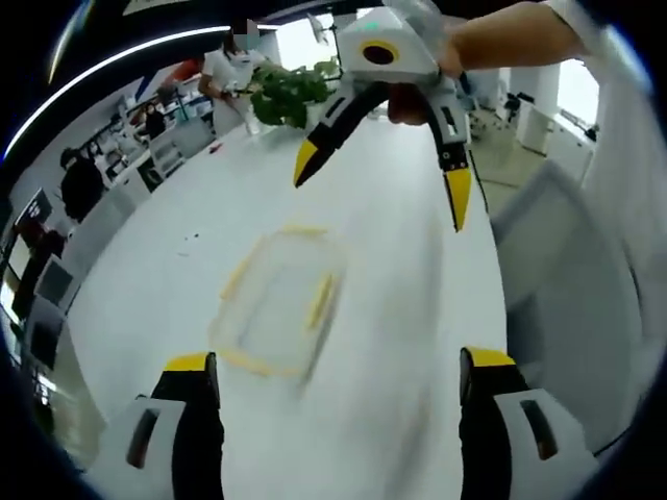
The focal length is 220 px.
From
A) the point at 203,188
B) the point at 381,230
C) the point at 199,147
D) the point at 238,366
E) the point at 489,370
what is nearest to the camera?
the point at 489,370

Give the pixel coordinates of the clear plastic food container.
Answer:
[272,308]

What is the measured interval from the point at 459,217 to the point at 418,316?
0.152 metres

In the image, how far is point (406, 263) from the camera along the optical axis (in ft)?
1.034

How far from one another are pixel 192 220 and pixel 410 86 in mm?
550

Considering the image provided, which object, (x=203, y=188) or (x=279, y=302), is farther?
(x=203, y=188)

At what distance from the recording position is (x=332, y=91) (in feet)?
2.121

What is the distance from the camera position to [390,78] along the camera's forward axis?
14.1 centimetres

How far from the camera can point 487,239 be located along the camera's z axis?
1.058 ft

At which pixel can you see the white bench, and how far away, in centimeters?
[155, 281], 35.1 centimeters

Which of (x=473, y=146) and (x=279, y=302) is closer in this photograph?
(x=279, y=302)

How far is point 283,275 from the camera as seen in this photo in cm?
32.7

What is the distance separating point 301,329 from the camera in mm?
267

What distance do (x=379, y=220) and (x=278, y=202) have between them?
220 millimetres

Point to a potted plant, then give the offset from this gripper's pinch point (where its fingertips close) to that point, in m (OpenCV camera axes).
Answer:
(282, 91), offset (-0.182, -0.577, 0.447)

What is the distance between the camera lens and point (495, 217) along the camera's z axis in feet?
1.119

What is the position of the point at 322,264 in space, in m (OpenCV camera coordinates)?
(-0.025, 0.019, 0.333)

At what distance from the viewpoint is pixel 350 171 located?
505 mm

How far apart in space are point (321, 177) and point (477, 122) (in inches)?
152.64

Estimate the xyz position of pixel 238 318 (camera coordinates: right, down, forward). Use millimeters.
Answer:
(-145, 96, 285)
